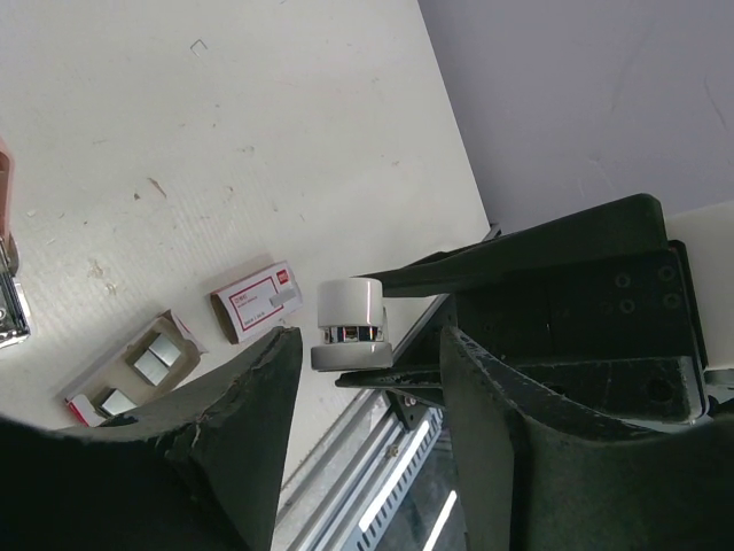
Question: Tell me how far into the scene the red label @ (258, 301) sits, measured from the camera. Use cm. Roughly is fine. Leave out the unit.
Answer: 33

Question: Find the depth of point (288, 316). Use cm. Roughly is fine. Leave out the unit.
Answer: 36

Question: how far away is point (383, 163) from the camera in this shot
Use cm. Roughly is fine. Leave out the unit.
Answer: 50

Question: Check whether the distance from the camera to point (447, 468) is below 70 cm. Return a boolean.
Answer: true

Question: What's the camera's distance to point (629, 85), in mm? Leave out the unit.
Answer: 567

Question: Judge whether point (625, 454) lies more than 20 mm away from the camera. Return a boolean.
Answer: true

